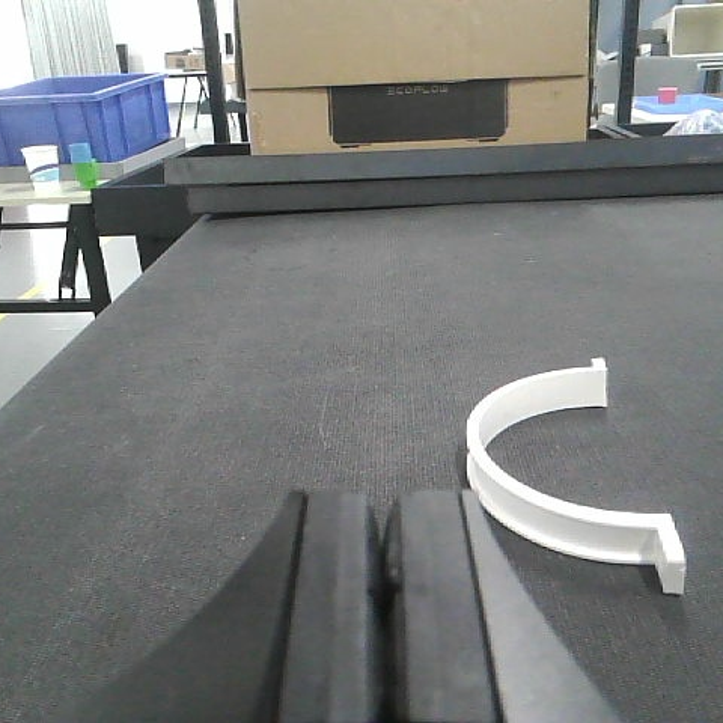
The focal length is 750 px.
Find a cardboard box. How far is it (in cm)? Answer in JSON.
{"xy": [303, 44], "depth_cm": 100.1}
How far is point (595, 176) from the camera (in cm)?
102.4
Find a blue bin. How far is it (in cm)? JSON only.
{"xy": [116, 113], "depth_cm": 167.0}
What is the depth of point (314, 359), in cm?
57.4
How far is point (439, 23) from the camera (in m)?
0.988
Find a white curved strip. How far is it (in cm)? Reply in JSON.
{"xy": [607, 535], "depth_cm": 33.8}
